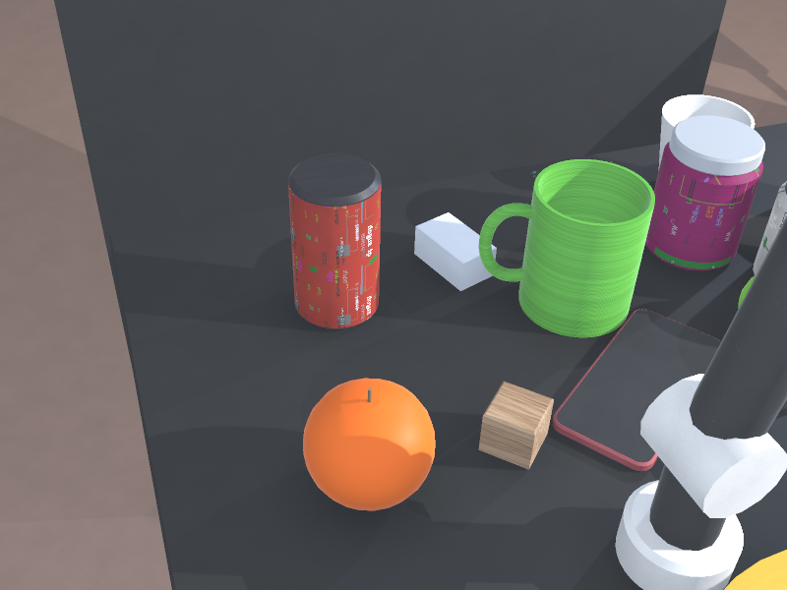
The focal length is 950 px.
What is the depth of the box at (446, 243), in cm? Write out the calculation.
Real size ≈ 7.0 cm
Edge pixels: (422, 224), (488, 277)
Size in pixels = sqrt((488 - 422)^2 + (277 - 224)^2) = 85 px
Depth = focal length * real size / size in pixels = 950 * 7.0 / 85 = 78.2 cm
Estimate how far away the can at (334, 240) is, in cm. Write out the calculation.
Real size ≈ 13.2 cm
Edge pixels: (334, 153), (334, 328)
Size in pixels = 328 - 153 = 175 px
Depth = focal length * real size / size in pixels = 950 * 13.2 / 175 = 71.7 cm
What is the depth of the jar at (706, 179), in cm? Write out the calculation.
Real size ≈ 12.7 cm
Edge pixels: (678, 268), (726, 118)
Size in pixels = sqrt((726 - 678)^2 + (268 - 118)^2) = 157 px
Depth = focal length * real size / size in pixels = 950 * 12.7 / 157 = 76.8 cm
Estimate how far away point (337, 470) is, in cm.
55.7
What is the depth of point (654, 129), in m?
1.35
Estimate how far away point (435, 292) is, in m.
0.77
